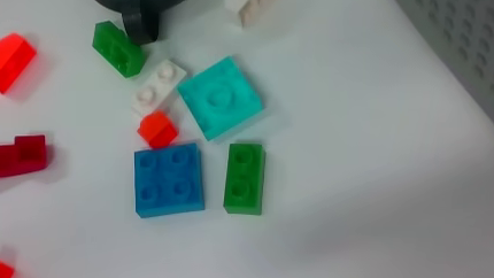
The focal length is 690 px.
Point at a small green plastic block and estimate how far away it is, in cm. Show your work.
Position in the image: (245, 175)
Opposite edges: (242, 212), (247, 144)
Size in the image = √((247 − 242)² + (212 − 144)²) = 68 px
Actual size ≈ 3.2 cm
Depth = focal length × actual size ÷ size in the image = 690 × 3.2 ÷ 68 = 32.5 cm
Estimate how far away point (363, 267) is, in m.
0.293
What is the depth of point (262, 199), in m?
0.319
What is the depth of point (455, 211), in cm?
29.2
